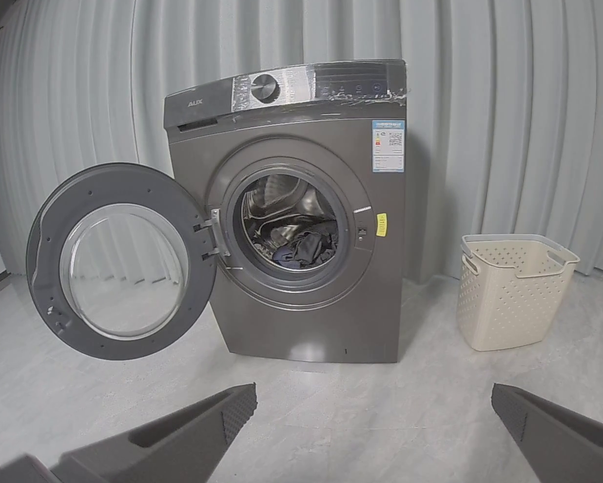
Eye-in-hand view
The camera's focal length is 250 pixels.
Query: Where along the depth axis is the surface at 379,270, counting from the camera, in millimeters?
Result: Maybe 609 mm.
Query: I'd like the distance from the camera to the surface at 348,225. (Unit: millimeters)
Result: Close to 595 mm.
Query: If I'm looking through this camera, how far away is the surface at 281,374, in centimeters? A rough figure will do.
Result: I'd say 79 cm.
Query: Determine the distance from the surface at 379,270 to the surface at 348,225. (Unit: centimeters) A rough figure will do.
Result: Best guess: 14 cm.
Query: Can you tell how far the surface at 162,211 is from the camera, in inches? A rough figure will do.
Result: That's 23 in.
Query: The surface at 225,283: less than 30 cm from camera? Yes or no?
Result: no
